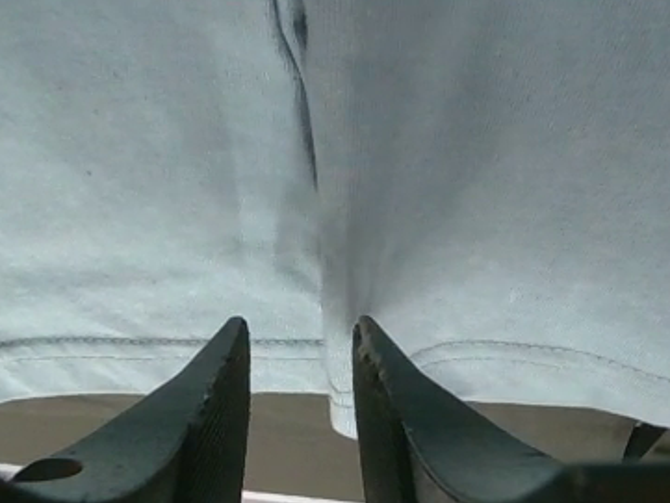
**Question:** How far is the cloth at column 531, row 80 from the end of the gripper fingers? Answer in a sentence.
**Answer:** Distance is 0.067m.

